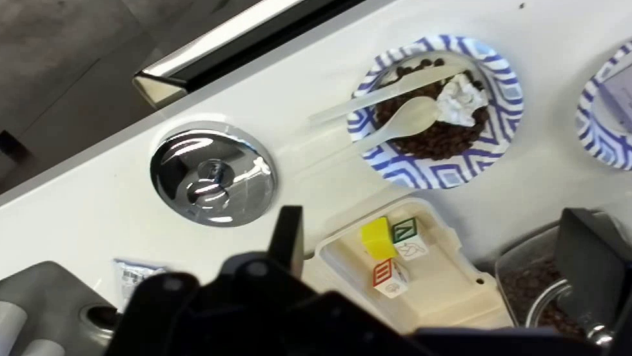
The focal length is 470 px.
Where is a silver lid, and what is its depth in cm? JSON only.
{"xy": [211, 165], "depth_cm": 47.7}
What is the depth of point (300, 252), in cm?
15.0
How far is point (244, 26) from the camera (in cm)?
45.7
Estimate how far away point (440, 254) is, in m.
0.56
